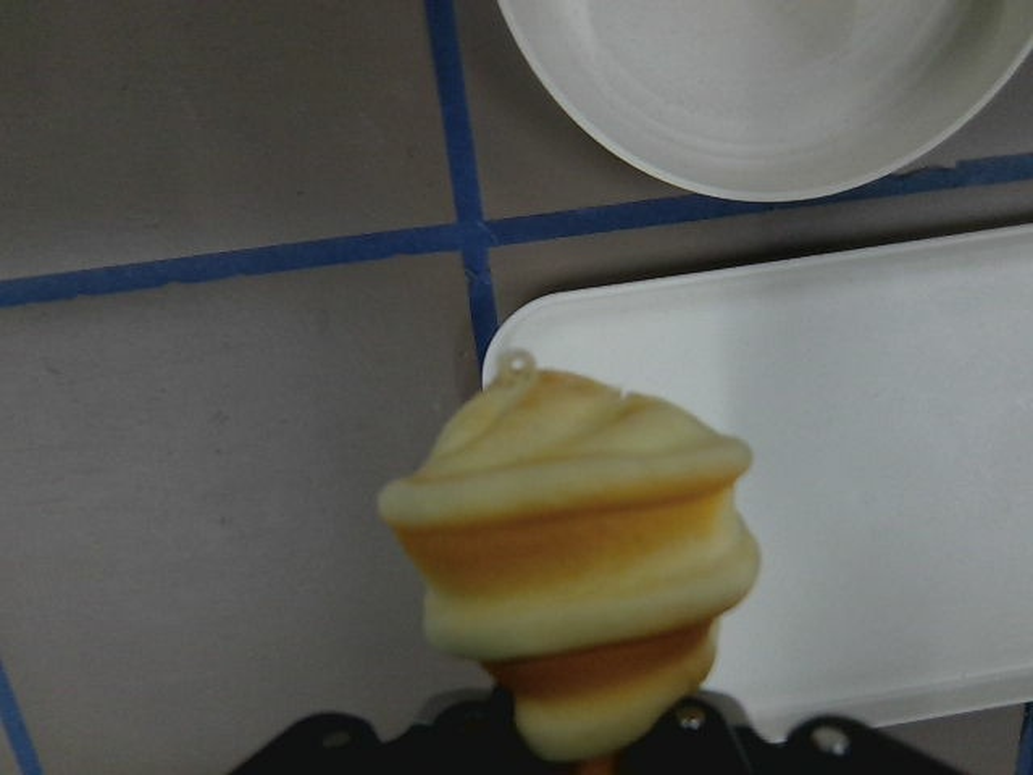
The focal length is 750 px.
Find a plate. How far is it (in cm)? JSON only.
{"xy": [762, 100], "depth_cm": 27.3}
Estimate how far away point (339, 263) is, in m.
0.288
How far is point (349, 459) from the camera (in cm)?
31.2
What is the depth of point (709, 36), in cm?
26.7
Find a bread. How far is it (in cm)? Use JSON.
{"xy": [575, 536], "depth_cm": 10.2}
